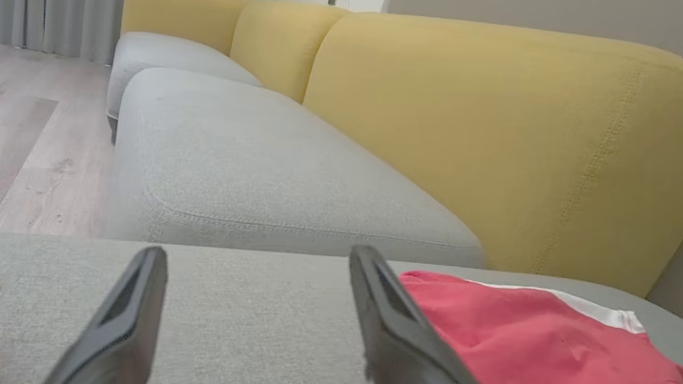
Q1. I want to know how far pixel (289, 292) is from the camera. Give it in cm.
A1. approx. 35.7cm

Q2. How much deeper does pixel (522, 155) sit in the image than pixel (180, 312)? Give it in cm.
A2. approx. 53.5cm

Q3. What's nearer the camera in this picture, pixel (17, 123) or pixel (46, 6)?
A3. pixel (17, 123)

